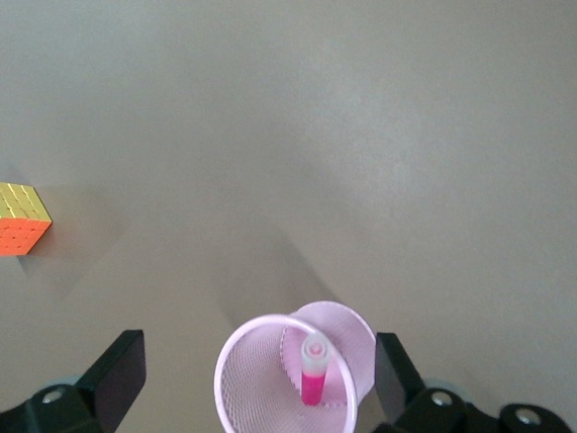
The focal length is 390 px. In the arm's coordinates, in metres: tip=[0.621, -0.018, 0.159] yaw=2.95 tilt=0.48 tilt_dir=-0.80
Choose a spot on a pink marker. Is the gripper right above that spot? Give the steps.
Pink marker: at (311, 370)
Spot straight below the gripper: (306, 336)
Error right in the image ≈ -0.001 m
Error up in the image ≈ -0.020 m
Image right, in the arm's axes = (cos(yaw), sin(yaw)) = (cos(2.95), sin(2.95)) = (-0.982, 0.190)
Image up, in the arm's axes = (-sin(yaw), cos(yaw)) = (-0.190, -0.982)
Move = error right × image right + error up × image up = -0.001 × (-0.982, 0.190) + (-0.020) × (-0.190, -0.982) = (0.005, 0.019) m
Target = tip + move = (0.621, -0.018) + (0.005, 0.019) = (0.626, 0.001) m
Distance to move = √(0.005² + 0.019²) = 0.01965 m
Lined up (within 0.02 m)? 0.01965 < 0.02, so yes
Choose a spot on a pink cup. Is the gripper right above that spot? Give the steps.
Pink cup: at (261, 396)
Spot straight below the gripper: (306, 336)
Error right in the image ≈ -0.056 m
Error up in the image ≈ -0.049 m
Image right, in the arm's axes = (cos(yaw), sin(yaw)) = (cos(2.95), sin(2.95)) = (-0.982, 0.190)
Image up, in the arm's axes = (-sin(yaw), cos(yaw)) = (-0.190, -0.982)
Move = error right × image right + error up × image up = -0.056 × (-0.982, 0.190) + (-0.049) × (-0.190, -0.982) = (0.064, 0.037) m
Target = tip + move = (0.621, -0.018) + (0.064, 0.037) = (0.685, 0.019) m
Distance to move = √(0.064² + 0.037²) = 0.074 m
Lined up (within 0.02 m)? 0.074 ≥ 0.02, so no
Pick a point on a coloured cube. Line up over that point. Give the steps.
Coloured cube: at (4, 219)
Spot straight below the gripper: (306, 336)
Error right in the image ≈ -0.346 m
Error up in the image ≈ 0.099 m
Image right, in the arm's axes = (cos(yaw), sin(yaw)) = (cos(2.95), sin(2.95)) = (-0.982, 0.190)
Image up, in the arm's axes = (-sin(yaw), cos(yaw)) = (-0.190, -0.982)
Move = error right × image right + error up × image up = -0.346 × (-0.982, 0.190) + 0.099 × (-0.190, -0.982) = (0.321, -0.163) m
Target = tip + move = (0.621, -0.018) + (0.321, -0.163) = (0.942, -0.181) m
Distance to move = √(0.321² + (-0.163)²) = 0.360 m
Lined up already (within 0.02 m)? 0.360 ≥ 0.02, so no
